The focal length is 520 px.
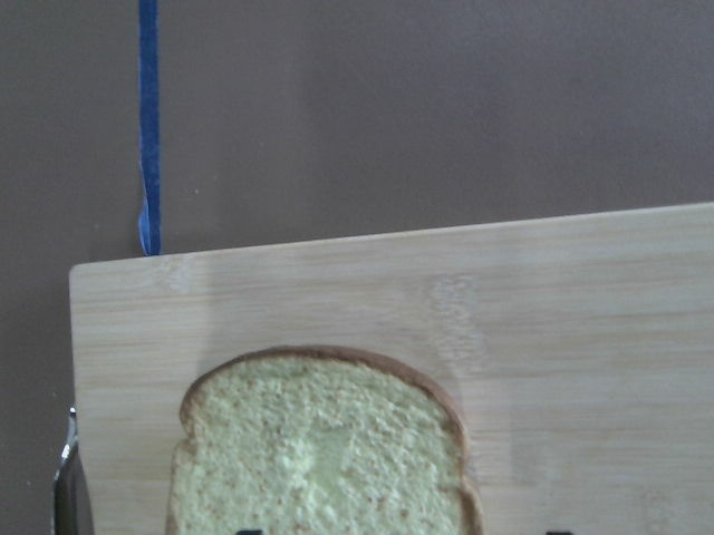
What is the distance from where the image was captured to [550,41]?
0.650ft

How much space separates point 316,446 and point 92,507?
0.114 m

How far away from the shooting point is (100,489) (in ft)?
0.715

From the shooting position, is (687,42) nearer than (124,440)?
Yes

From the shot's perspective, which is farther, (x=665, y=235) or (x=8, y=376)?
(x=8, y=376)

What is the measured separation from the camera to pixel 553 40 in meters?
0.198

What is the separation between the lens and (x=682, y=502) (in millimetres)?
173

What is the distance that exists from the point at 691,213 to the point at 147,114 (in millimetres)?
224

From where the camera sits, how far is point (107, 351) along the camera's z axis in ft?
0.717

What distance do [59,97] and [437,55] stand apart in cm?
18.0

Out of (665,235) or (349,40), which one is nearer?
(665,235)

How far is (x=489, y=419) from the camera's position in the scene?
186 millimetres

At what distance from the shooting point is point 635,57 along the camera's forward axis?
19.1 cm

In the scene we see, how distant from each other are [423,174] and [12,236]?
7.90 inches

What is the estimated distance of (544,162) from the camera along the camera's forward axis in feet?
0.648

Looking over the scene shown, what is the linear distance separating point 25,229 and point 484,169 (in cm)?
21.7

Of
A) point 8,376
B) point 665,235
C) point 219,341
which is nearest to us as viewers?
point 665,235

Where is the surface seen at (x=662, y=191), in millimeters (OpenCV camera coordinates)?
(111, -27, 188)

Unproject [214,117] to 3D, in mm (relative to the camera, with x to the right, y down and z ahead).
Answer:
(-64, -66, 229)

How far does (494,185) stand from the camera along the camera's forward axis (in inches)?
7.92

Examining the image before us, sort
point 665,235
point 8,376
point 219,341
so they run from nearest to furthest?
point 665,235
point 219,341
point 8,376

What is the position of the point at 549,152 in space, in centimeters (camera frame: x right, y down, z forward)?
(7.3, -4.4, 19.7)

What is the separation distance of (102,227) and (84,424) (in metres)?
0.088
